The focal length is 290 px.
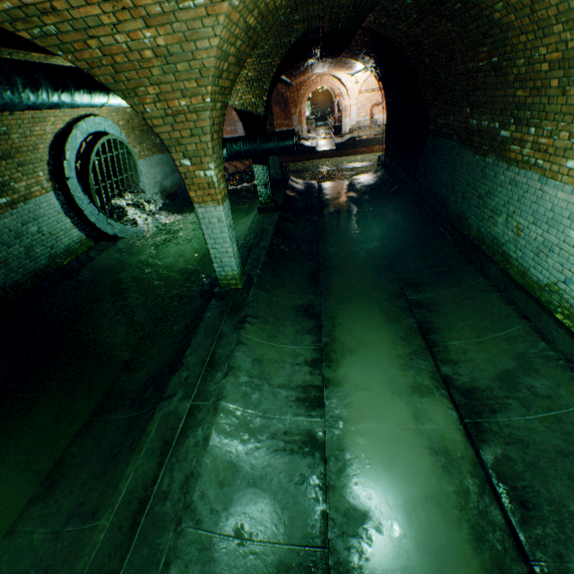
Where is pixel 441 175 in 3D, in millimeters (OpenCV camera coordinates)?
(3830, -2764, 7105)

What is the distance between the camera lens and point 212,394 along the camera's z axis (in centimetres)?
373

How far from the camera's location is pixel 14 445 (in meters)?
3.99

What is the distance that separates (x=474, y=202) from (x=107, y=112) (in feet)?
33.3

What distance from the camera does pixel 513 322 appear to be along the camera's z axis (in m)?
4.23

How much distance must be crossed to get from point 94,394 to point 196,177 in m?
3.79

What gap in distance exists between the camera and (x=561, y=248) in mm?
3656

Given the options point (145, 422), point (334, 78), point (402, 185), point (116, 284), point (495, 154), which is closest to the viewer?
point (145, 422)

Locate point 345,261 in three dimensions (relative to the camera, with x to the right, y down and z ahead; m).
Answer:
(1.48, -0.64, 7.23)

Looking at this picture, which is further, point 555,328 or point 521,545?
point 555,328

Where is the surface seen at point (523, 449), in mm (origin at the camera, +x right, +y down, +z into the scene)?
(2507, 1727, 3045)

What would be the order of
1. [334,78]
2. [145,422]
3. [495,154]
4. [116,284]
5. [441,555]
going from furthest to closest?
[334,78]
[116,284]
[495,154]
[145,422]
[441,555]

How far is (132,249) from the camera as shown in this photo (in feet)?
29.5

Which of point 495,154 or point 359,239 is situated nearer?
point 495,154

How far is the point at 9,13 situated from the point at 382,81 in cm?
1198

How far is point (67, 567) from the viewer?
2498mm

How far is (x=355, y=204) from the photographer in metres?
10.8

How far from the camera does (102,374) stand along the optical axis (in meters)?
4.93

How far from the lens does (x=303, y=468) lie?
3.16 m

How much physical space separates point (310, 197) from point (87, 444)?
10454 millimetres

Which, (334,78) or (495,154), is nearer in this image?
(495,154)

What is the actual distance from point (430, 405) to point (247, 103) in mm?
8247

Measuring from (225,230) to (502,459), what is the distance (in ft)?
15.2
